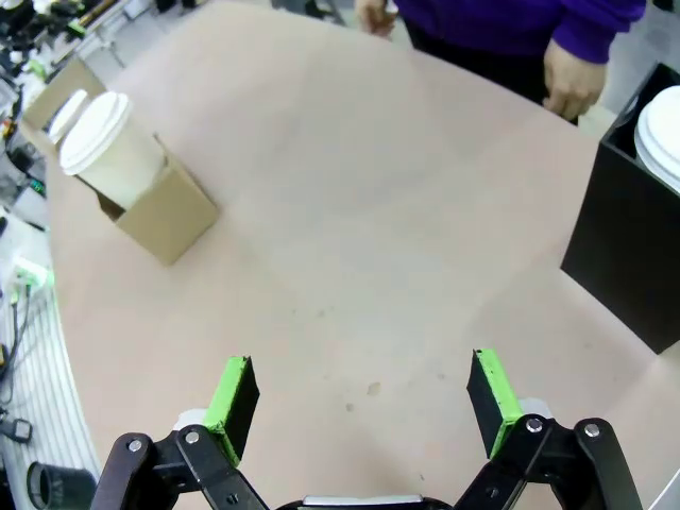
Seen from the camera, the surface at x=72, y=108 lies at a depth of 310 millimetres.
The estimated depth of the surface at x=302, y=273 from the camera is 345 millimetres.
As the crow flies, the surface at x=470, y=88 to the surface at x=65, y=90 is 437 millimetres.
